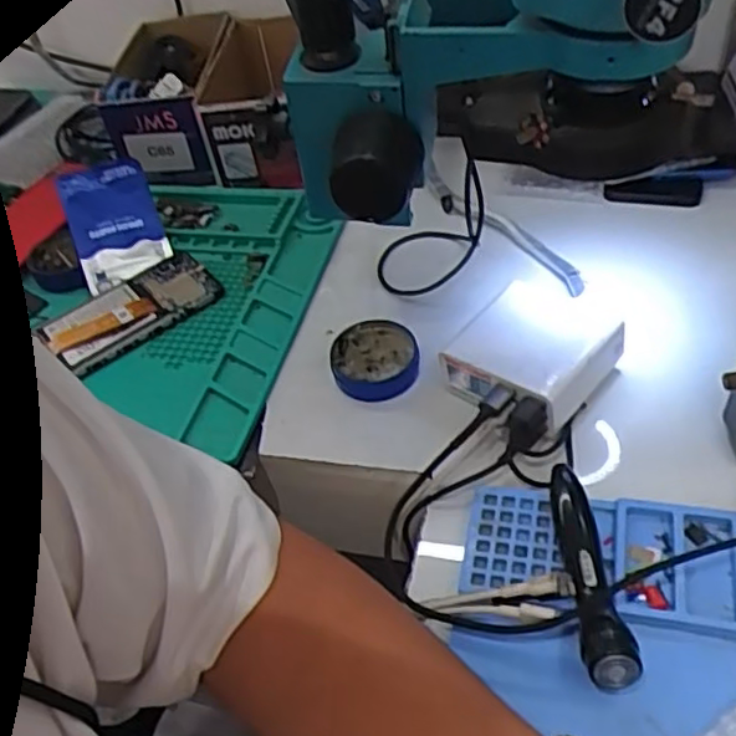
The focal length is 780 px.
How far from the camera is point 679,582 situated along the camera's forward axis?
410mm

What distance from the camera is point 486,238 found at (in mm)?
639

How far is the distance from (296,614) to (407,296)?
295mm

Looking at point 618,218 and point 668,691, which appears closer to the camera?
point 668,691

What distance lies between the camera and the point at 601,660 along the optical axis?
1.168 ft

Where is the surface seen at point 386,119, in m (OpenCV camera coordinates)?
(0.010, -0.138, 0.433)

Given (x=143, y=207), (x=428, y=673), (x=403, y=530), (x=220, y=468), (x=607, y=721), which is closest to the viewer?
(x=428, y=673)

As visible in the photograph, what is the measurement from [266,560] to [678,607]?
0.685 feet

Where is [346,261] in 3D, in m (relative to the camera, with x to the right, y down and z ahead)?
(-0.018, -0.089, 0.649)

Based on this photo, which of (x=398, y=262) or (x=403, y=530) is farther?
(x=398, y=262)

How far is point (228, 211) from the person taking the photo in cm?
73.8

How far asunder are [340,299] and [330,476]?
0.16m

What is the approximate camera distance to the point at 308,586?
0.38 m

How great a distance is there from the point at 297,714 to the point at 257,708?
2.8 cm

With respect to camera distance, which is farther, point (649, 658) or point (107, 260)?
point (107, 260)

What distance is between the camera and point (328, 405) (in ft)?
1.78

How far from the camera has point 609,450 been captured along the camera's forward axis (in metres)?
0.66

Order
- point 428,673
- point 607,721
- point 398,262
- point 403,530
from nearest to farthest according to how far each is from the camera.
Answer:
point 428,673 < point 607,721 < point 403,530 < point 398,262

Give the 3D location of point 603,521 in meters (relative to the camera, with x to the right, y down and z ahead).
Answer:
(0.133, 0.087, 0.440)

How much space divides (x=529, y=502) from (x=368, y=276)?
10.08 inches

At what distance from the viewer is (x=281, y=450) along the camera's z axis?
0.52 metres

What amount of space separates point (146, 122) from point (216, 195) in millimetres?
101

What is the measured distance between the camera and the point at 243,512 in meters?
0.39
